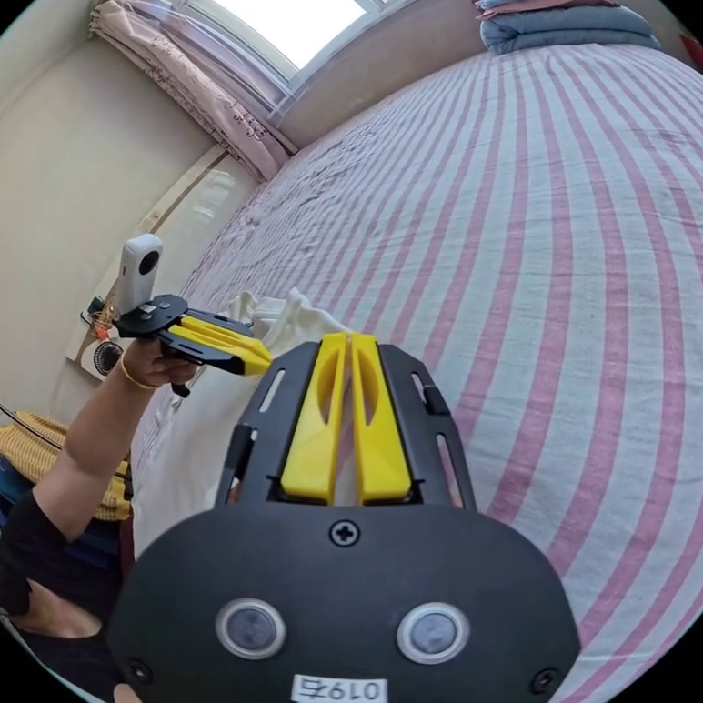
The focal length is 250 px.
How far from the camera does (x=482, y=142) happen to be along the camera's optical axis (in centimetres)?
27.6

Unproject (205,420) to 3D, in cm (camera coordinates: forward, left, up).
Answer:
(41.1, 26.2, -12.8)

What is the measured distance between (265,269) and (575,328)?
62.7cm

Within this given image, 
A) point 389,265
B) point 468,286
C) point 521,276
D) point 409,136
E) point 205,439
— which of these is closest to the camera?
point 521,276

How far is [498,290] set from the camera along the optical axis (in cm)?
17.6

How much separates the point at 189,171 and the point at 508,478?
103.01 inches

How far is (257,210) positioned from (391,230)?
136.5 centimetres

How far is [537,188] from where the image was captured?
0.183 metres

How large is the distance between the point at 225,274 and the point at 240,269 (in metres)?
0.207

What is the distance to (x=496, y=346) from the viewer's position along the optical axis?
159 millimetres

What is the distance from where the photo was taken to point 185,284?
1.701 meters

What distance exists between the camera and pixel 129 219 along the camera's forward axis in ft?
4.540

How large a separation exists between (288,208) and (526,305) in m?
0.884

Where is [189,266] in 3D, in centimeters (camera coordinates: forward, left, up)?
(174.5, 130.7, 66.7)

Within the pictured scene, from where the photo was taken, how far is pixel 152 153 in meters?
1.336

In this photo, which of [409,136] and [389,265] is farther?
[409,136]

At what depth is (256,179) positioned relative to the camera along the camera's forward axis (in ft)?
6.390

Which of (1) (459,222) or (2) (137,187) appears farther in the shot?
(2) (137,187)

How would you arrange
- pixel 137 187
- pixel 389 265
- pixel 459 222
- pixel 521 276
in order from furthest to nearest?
pixel 137 187, pixel 389 265, pixel 459 222, pixel 521 276

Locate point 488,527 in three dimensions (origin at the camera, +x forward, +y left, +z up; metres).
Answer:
(0.046, -0.032, -0.041)

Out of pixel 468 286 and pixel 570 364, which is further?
pixel 468 286

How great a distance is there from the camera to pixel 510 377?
0.472ft

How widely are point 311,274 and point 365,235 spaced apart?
11.1 cm
